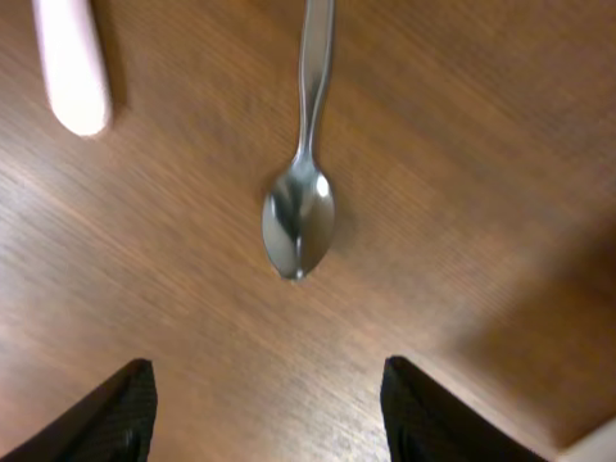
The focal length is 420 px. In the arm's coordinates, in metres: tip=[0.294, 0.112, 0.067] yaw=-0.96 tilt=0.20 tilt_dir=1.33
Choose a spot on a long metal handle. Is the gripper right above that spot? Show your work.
Long metal handle: pixel (317, 31)
Going straight down, the gripper lands at: (294, 266)
Error right in the image ≈ 0.005 m
Error up in the image ≈ 0.084 m
Image right, in the arm's axes = (cos(yaw), sin(yaw)) = (cos(-0.96), sin(-0.96)) = (0.574, -0.819)
Image up, in the arm's axes = (-sin(yaw), cos(yaw)) = (0.819, 0.574)
Move = error right · image right + error up · image up = 0.005 · (0.574, -0.819) + 0.084 · (0.819, 0.574) = (0.072, 0.044) m
New position = tip + move = (0.294, 0.112) + (0.072, 0.044) = (0.366, 0.156) m
Distance to move = √(0.072² + 0.044²) = 0.084 m
Lined up (within 0.02 m)? 0.084 ≥ 0.02, so no
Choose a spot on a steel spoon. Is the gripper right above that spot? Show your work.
Steel spoon: pixel (298, 209)
Going straight down, the gripper lands at: (294, 266)
Error right in the image ≈ 0.001 m
Error up in the image ≈ 0.022 m
Image right, in the arm's axes = (cos(yaw), sin(yaw)) = (cos(-0.96), sin(-0.96)) = (0.574, -0.819)
Image up, in the arm's axes = (-sin(yaw), cos(yaw)) = (0.819, 0.574)
Move = error right · image right + error up · image up = 0.001 · (0.574, -0.819) + 0.022 · (0.819, 0.574) = (0.019, 0.012) m
New position = tip + move = (0.294, 0.112) + (0.019, 0.012) = (0.313, 0.124) m
Distance to move = √(0.019² + 0.012²) = 0.022 m
Lined up (within 0.02 m)? 0.022 ≥ 0.02, so no
